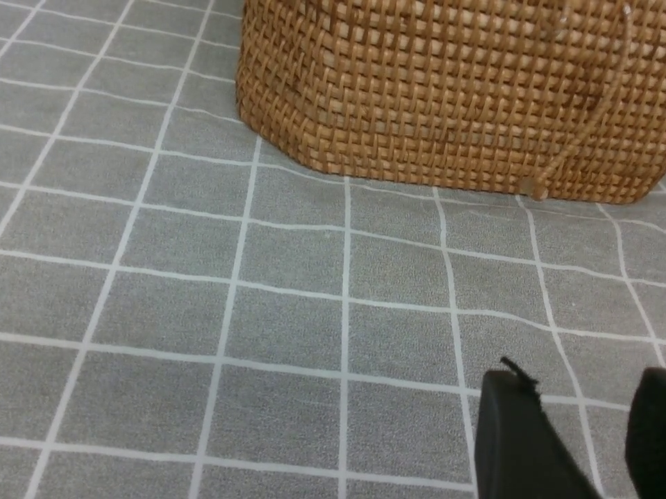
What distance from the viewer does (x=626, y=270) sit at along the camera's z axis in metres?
0.323

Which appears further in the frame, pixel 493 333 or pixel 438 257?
pixel 438 257

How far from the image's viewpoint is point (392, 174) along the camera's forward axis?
33.4 centimetres

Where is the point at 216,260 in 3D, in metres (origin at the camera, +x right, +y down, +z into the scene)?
(-0.052, 0.005, 0.276)

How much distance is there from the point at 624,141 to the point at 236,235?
205mm

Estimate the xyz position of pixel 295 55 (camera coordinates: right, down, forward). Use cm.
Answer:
(-1.8, -9.2, 29.9)

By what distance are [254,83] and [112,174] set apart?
8.8 cm

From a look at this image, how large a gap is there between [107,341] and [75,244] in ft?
0.174

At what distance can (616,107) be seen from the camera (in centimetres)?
31.3

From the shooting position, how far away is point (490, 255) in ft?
1.023

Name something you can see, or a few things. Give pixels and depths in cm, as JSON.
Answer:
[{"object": "basket wall", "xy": [479, 91], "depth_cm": 30.2}]

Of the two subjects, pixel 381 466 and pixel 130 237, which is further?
pixel 130 237

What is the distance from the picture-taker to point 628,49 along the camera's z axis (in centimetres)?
28.2

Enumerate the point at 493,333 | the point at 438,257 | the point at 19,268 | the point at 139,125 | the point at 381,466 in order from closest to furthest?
1. the point at 381,466
2. the point at 19,268
3. the point at 493,333
4. the point at 438,257
5. the point at 139,125

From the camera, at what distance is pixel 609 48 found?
28.9 cm

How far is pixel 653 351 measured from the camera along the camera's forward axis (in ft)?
0.942

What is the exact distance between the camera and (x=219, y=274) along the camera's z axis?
0.271 meters
